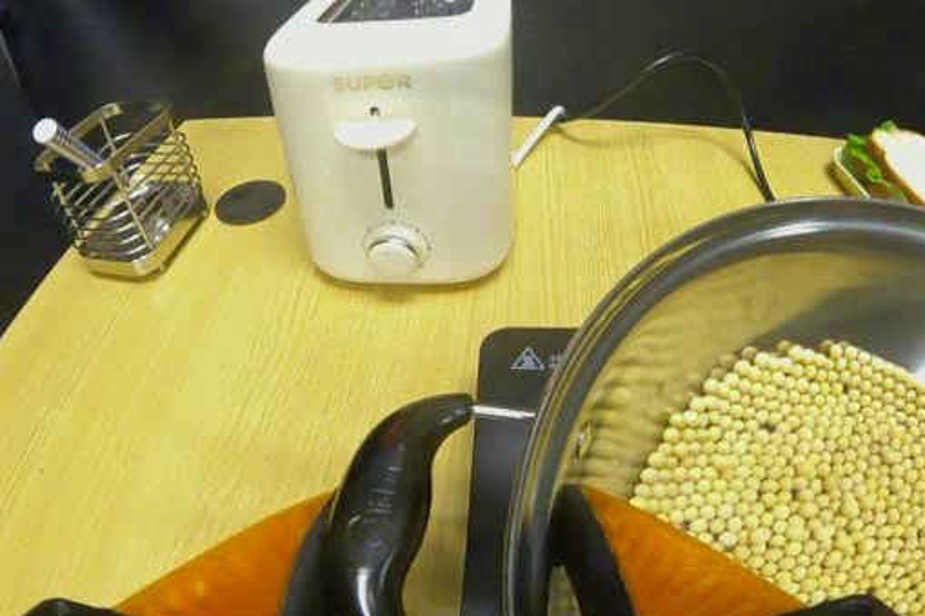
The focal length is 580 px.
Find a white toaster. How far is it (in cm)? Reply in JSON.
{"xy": [386, 62], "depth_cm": 22.9}
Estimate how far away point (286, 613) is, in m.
0.082
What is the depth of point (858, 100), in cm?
50.0
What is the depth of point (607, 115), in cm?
52.2
